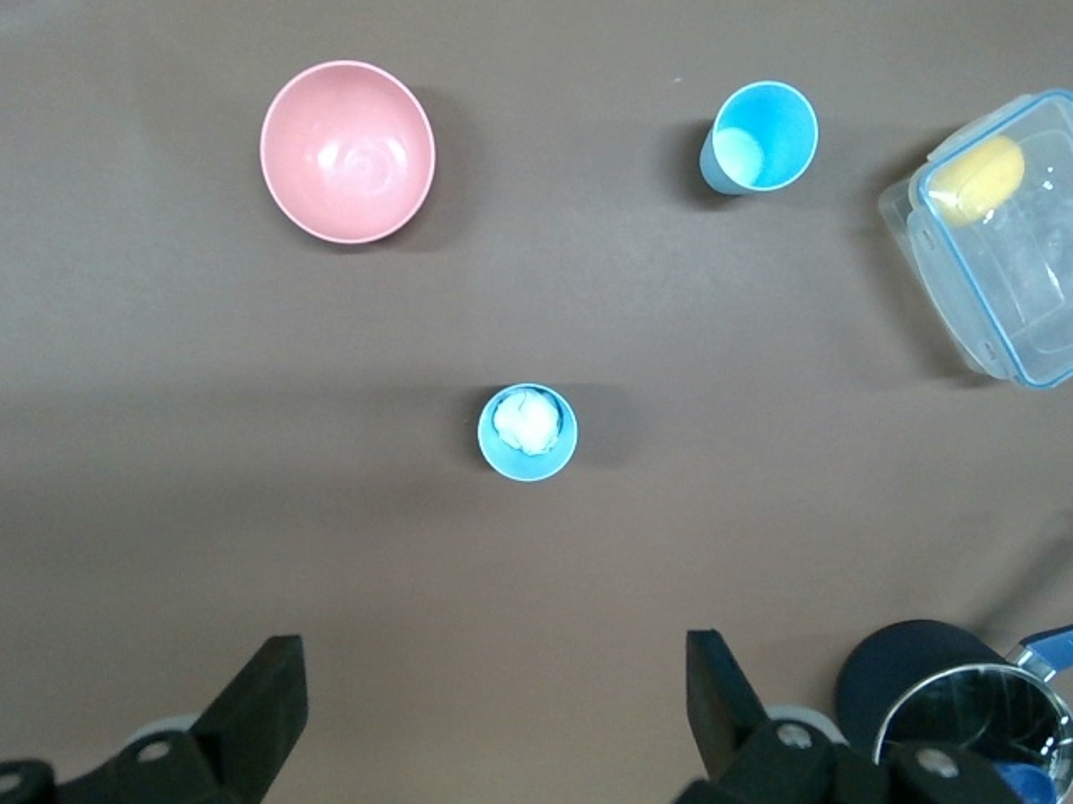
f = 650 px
(1) Would a small pan to the left move the pink bowl at (347, 146) closer to the edge of the picture?
Solution: no
(2) On the horizontal interval spanning the centers of the dark mug and the blue cup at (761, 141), which end, left or right, is the dark mug at?
Solution: right
(3) A graduated filter darkens the photo progressively toward its bottom edge. Which of the blue cup or the dark mug gets darkened more?
Solution: the dark mug
(4) If the image were flipped left-to-right, on which side of the dark mug would the blue cup be, left or right?
Solution: right
(5) Going from the top of the image toward the bottom, which do you get to later: the blue cup or the dark mug?
Solution: the dark mug
